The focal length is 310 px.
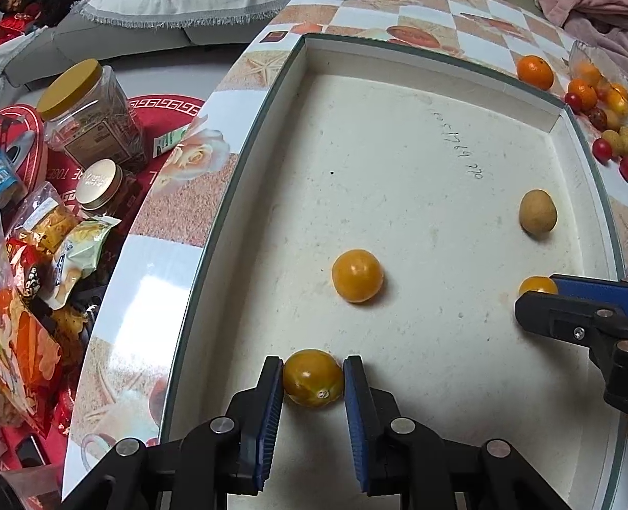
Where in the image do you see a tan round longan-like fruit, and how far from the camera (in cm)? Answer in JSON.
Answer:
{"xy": [537, 212], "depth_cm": 13.7}

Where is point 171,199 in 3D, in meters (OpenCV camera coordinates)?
(-0.083, -0.034, 0.170)

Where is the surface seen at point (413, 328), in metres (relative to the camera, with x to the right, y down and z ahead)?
(0.045, 0.032, 0.133)

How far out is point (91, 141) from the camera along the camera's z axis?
1.090 ft

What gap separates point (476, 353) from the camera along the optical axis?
5.02 inches

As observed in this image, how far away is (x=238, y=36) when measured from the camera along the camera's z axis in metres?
0.885

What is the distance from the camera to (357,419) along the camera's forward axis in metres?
0.082

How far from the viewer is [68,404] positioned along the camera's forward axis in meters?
0.222

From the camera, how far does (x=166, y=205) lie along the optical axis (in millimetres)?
169

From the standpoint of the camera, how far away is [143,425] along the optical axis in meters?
0.119

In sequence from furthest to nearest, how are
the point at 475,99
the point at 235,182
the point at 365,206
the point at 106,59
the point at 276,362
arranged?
the point at 106,59 → the point at 475,99 → the point at 365,206 → the point at 235,182 → the point at 276,362

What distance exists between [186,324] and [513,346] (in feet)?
0.487

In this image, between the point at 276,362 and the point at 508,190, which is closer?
the point at 276,362

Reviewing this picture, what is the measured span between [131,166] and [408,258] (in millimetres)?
438

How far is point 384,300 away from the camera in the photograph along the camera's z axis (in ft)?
0.456

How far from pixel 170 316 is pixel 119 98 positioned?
401 mm

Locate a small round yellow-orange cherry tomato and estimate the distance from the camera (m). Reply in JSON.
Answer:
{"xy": [312, 378], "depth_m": 0.108}

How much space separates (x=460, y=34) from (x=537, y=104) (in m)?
0.152

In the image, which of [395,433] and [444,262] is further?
[444,262]
